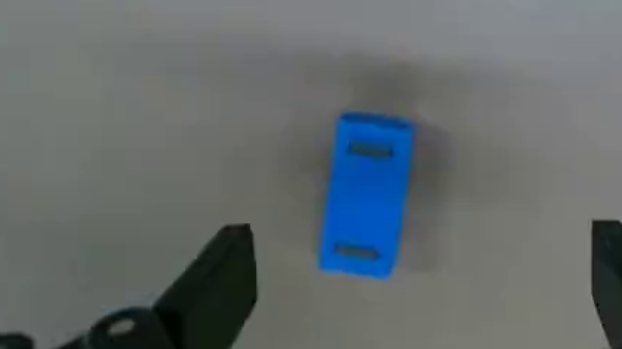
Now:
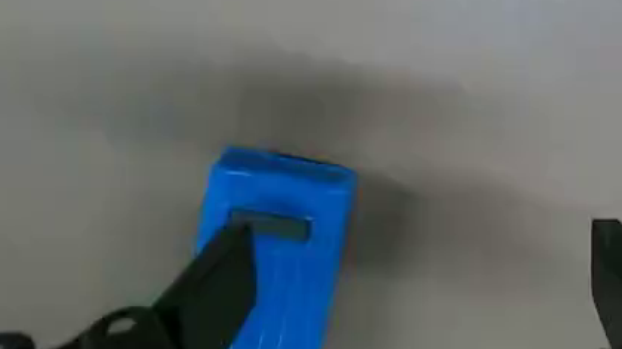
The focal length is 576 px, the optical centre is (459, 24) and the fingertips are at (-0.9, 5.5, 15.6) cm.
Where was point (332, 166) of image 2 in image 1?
[404, 120]
